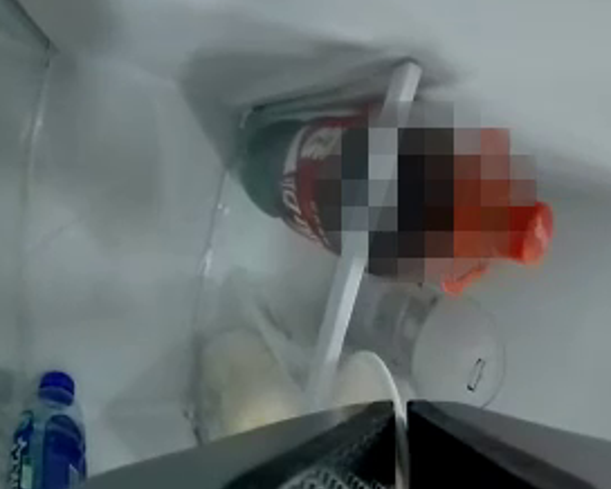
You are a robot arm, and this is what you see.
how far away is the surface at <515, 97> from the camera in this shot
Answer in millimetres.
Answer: 124 mm
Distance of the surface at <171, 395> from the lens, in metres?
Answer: 0.430 m
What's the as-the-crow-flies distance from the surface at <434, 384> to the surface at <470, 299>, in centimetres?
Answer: 10.5 cm
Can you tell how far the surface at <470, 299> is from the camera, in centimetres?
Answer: 31.0 cm
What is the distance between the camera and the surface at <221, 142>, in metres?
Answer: 0.379 m
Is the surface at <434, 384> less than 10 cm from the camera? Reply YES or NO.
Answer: NO
